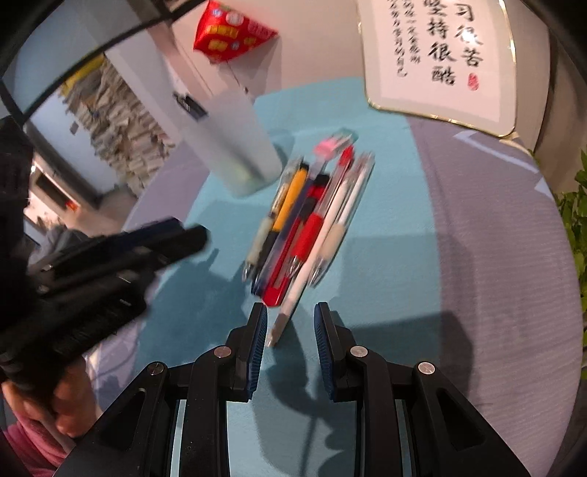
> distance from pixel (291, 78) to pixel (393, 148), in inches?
The direct distance between pixel (291, 78) and pixel (393, 148) works out to 19.4 in.
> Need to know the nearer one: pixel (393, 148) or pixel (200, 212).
Between pixel (200, 212) and pixel (393, 148), the nearer to the camera turns out to be pixel (393, 148).
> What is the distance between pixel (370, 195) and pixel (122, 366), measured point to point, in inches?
A straight line from pixel (370, 195) to pixel (122, 366) would be 11.8 in long.
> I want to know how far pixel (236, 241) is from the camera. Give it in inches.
From where the picture was taken, pixel (236, 241) is about 7.7 in away.
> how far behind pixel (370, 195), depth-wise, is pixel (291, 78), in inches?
Along the optical axis, pixel (291, 78) is offset behind pixel (370, 195) by 12.6 in.
